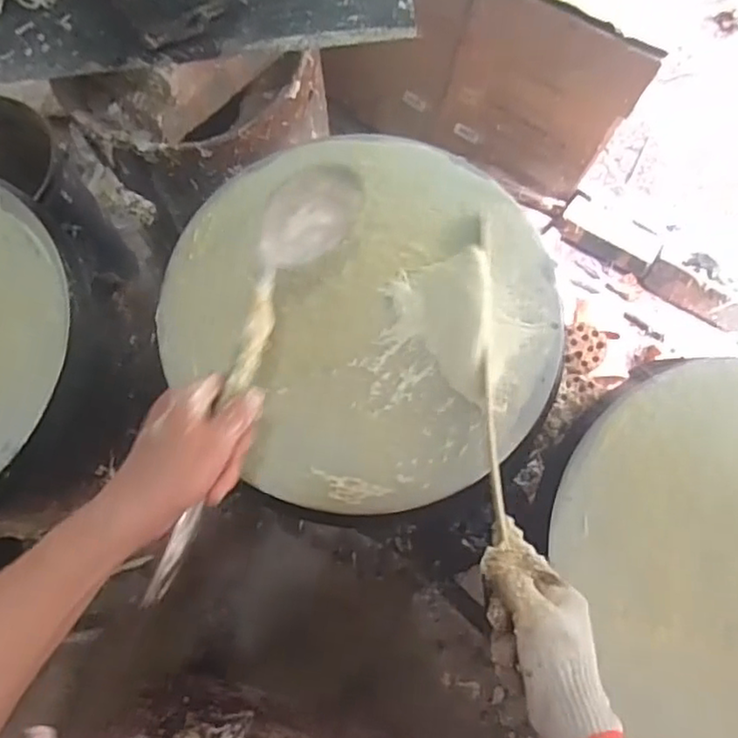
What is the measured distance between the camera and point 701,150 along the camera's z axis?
201.6 centimetres

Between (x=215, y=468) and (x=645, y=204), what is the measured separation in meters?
1.53

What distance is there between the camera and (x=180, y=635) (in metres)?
1.29

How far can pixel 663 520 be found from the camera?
1.901 ft

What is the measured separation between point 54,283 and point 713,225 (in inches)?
62.18

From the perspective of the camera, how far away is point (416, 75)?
5.278ft

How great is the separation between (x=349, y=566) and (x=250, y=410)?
3.233 feet

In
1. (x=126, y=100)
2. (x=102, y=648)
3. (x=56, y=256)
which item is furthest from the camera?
(x=102, y=648)

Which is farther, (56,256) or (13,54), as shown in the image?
(13,54)

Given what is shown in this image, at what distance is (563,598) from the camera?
1.626 ft

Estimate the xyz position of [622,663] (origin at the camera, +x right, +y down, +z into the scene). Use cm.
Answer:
(21.6, 25.0, 55.0)

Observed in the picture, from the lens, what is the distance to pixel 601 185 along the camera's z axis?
69.53 inches

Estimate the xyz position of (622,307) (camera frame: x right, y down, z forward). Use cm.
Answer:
(57.7, -14.0, 147.1)

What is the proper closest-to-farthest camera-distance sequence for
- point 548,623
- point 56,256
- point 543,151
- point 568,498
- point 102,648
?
point 548,623
point 568,498
point 56,256
point 102,648
point 543,151

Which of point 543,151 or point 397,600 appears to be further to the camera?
point 543,151

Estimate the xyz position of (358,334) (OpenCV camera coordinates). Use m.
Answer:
(-0.011, -0.033, 0.624)

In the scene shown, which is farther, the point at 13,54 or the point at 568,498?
the point at 13,54

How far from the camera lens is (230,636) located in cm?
124.4

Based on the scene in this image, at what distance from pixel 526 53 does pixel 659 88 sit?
81.0cm

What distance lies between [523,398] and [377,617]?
892mm

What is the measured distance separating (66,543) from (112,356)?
0.40m

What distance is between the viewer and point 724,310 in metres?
1.48

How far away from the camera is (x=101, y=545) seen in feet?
1.26
